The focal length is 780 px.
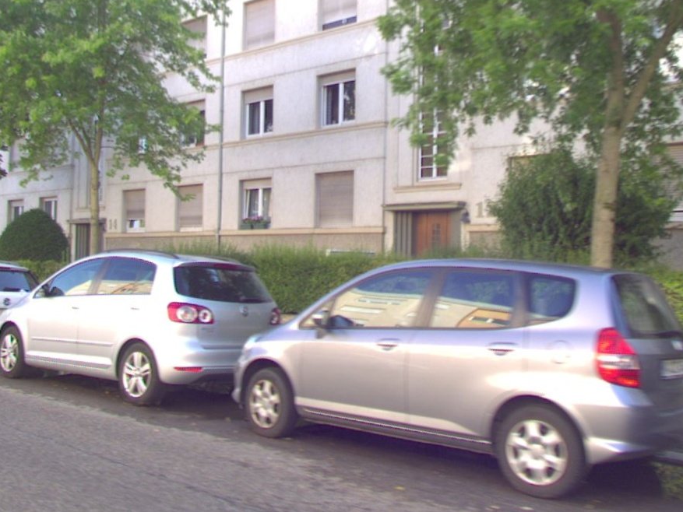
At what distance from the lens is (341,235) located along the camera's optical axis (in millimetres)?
23438

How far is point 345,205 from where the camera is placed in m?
23.6

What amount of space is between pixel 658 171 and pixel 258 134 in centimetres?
1676

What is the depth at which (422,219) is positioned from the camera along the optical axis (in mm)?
22210

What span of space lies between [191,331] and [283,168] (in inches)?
702

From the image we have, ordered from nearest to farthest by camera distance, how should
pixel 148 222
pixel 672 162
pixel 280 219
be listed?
pixel 672 162 < pixel 280 219 < pixel 148 222

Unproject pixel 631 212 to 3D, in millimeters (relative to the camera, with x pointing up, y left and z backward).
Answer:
(708, -4847, -12996)

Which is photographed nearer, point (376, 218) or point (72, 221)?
point (376, 218)

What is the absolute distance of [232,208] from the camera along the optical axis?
1054 inches

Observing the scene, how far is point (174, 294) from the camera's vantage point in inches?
304

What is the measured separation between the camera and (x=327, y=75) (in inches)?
954

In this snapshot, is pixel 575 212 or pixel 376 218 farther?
pixel 376 218

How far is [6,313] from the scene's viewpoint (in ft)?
31.1

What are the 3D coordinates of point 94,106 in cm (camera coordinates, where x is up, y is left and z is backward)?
(307, 518, -1621)

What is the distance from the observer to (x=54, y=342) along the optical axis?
8.92m

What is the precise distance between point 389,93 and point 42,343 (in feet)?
50.3

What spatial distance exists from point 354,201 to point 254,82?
20.2ft

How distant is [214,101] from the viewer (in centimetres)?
2753

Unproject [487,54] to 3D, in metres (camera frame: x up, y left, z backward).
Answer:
(2.03, -1.50, -7.95)

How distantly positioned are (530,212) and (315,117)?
11.9 m

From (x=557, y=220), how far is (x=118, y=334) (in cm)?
793

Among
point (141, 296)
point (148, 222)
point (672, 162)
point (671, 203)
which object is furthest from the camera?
point (148, 222)
